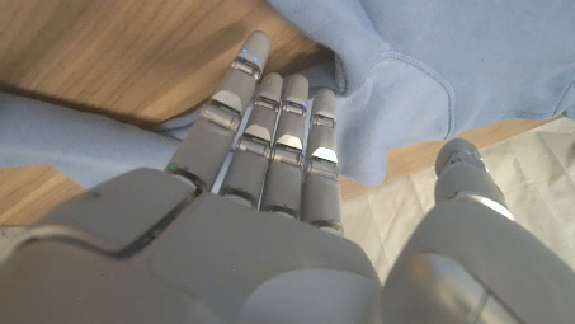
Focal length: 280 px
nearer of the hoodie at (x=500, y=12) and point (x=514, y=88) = the hoodie at (x=500, y=12)
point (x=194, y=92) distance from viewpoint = 22cm
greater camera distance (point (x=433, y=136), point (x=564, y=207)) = point (x=564, y=207)
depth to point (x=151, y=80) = 20cm
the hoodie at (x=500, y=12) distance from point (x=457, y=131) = 18cm
